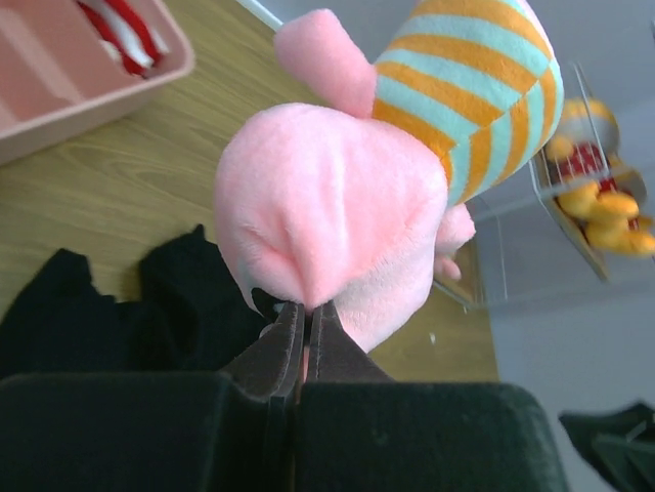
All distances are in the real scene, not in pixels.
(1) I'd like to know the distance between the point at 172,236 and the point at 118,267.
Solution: 6.0 cm
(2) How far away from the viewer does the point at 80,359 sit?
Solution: 24.8 cm
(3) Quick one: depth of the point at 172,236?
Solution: 38.1 cm
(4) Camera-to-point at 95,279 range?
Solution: 32.1 cm
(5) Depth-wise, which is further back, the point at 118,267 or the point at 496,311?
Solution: the point at 496,311
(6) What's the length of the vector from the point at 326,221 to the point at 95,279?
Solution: 27.0 cm
